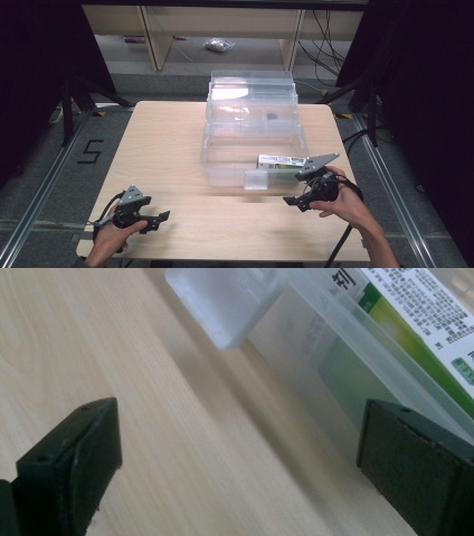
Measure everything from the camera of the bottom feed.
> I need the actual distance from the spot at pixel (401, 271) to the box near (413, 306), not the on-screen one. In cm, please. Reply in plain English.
The distance of the spot at pixel (401, 271) from the box near (413, 306) is about 1.9 cm.
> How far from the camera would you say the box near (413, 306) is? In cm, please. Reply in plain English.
The depth of the box near (413, 306) is 13.9 cm.
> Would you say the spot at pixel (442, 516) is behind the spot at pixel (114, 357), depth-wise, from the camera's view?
Nope
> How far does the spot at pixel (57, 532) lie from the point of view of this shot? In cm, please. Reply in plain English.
The spot at pixel (57, 532) has a depth from the camera of 6.4 cm.
